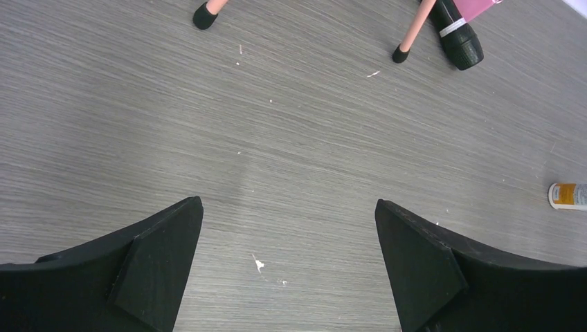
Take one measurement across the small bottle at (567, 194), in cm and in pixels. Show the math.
Actual size ≈ 4.7 cm
Opposite edges: (567, 209), (568, 183)
Apparent size = √((568 - 567)² + (209 - 183)²) = 26 px
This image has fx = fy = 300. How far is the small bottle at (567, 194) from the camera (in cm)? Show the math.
Distance from the camera = focal length · actual size / apparent size = 300 · 4.7 / 26 = 54.2 cm
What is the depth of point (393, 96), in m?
0.426
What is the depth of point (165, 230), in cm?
10.7
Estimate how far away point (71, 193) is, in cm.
27.2
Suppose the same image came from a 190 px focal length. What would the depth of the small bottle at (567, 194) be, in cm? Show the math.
Distance from the camera = focal length · actual size / apparent size = 190 · 4.7 / 26 = 34.3 cm
